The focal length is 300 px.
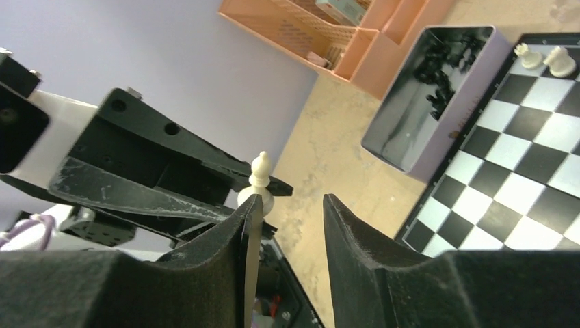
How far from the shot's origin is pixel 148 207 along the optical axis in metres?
0.162

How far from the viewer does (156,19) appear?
0.617 metres

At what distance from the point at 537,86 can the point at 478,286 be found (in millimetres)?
355

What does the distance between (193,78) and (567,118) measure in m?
0.655

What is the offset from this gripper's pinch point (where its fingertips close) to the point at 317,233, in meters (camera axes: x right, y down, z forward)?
(0.041, 0.104, 0.401)

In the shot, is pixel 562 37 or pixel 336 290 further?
pixel 562 37

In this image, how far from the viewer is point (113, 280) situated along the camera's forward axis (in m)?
0.034

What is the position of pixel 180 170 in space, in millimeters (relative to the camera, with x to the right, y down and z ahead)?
(-77, 1, 199)

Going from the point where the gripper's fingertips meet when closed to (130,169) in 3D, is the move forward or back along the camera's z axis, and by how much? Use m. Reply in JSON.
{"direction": "forward", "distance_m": 0.035}

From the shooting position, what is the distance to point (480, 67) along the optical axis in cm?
32.5

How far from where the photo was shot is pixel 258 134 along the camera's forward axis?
778 millimetres

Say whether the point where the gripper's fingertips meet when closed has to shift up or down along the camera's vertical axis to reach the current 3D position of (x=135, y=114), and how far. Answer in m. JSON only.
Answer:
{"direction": "up", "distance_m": 0.047}

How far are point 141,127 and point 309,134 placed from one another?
0.534 m

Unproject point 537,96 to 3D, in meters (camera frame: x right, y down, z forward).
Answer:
(0.239, -0.071, 0.289)

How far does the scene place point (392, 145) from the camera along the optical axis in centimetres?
45.4

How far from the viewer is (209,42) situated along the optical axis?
66.5 cm

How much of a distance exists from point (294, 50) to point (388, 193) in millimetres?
440

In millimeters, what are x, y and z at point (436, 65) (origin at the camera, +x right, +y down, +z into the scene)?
(200, -146, 419)

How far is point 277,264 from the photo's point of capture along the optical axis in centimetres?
61.4

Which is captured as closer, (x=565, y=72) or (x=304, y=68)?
(x=565, y=72)

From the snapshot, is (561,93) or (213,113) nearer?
(561,93)

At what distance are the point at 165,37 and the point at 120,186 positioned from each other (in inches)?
22.92

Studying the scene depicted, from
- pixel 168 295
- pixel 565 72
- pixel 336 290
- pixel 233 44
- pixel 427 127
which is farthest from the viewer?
pixel 233 44

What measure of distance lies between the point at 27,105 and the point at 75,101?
26 mm

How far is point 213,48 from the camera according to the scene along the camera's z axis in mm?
671

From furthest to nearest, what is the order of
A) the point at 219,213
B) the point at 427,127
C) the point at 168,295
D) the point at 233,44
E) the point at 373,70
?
the point at 233,44
the point at 373,70
the point at 427,127
the point at 219,213
the point at 168,295

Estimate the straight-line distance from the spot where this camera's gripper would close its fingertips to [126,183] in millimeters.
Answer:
95
